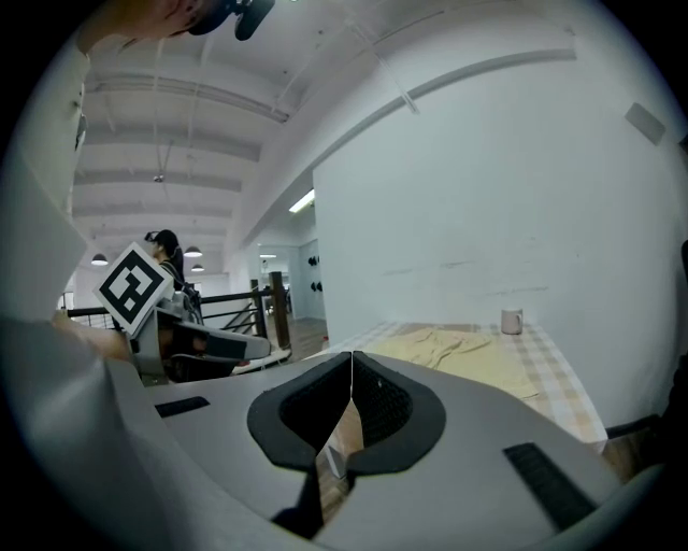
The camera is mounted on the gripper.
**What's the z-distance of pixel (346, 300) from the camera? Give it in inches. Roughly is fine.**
46in

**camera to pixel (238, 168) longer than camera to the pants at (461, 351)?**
yes

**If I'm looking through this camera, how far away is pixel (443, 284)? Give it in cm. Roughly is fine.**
72cm

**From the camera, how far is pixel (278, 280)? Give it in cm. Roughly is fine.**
222cm

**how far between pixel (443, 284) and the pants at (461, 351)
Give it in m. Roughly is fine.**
0.36m

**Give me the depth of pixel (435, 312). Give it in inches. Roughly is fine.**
29in

